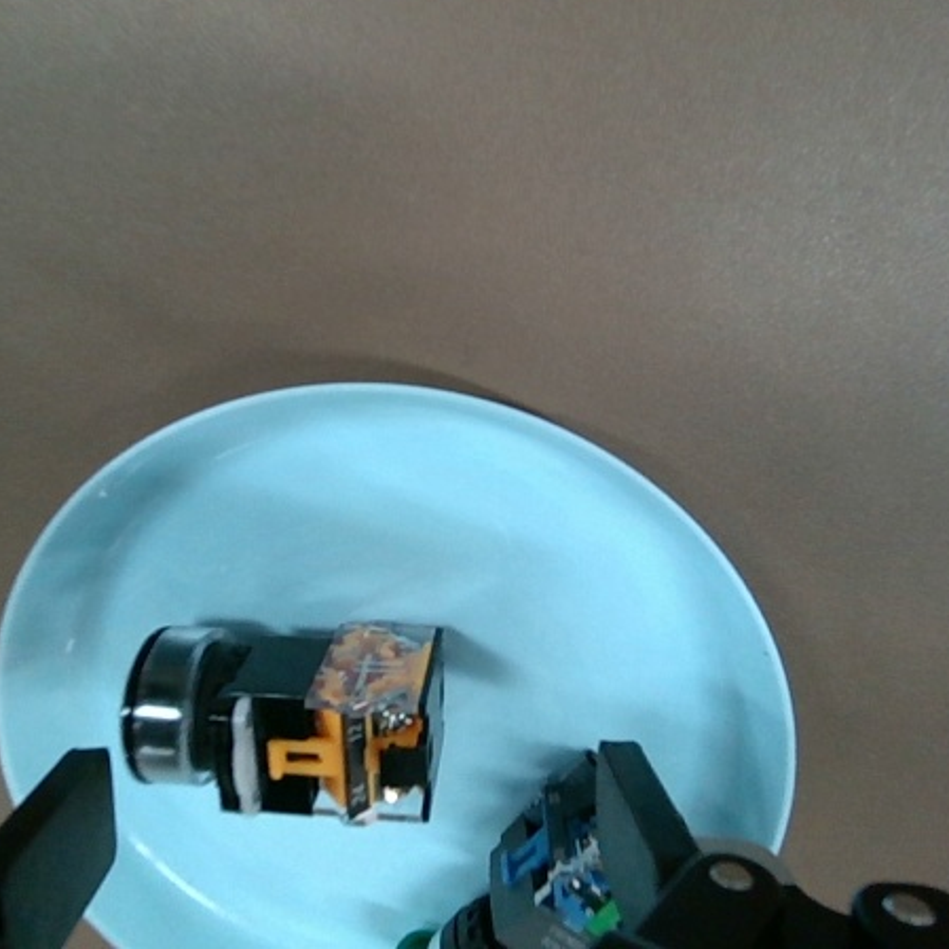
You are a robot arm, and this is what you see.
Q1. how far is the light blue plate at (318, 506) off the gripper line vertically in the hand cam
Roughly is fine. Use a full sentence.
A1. In end-effector coordinates, the vertical delta from the gripper's pointing axis to the light blue plate at (318, 506) is 2 inches up.

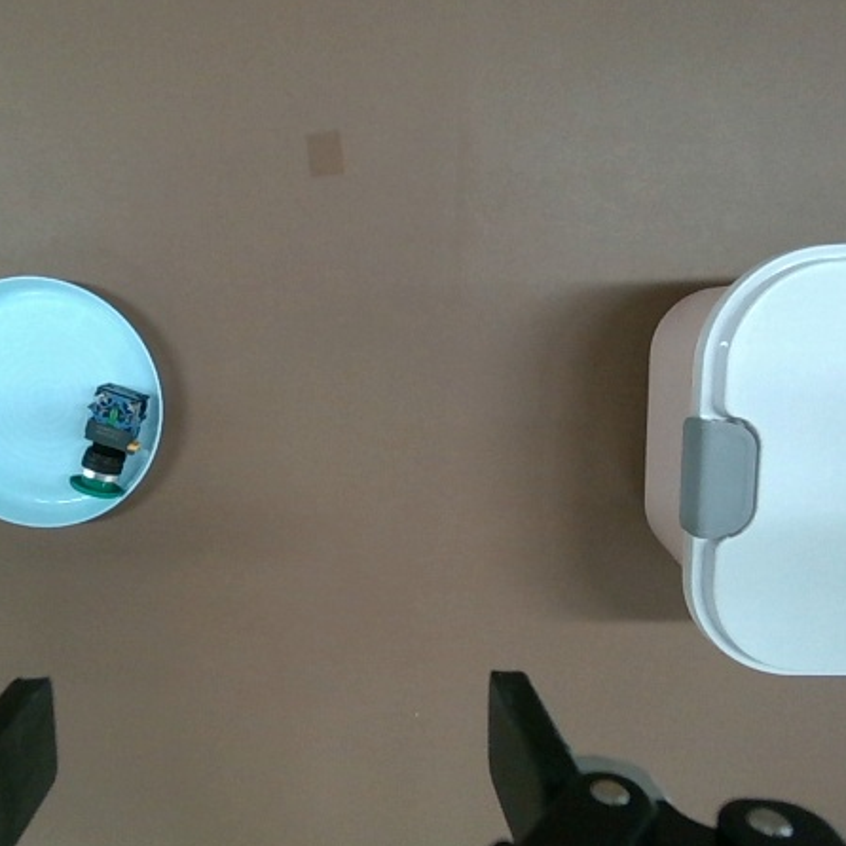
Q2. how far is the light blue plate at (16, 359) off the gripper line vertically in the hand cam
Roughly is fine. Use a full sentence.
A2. In end-effector coordinates, the vertical delta from the gripper's pointing axis to the light blue plate at (16, 359) is 3 inches up.

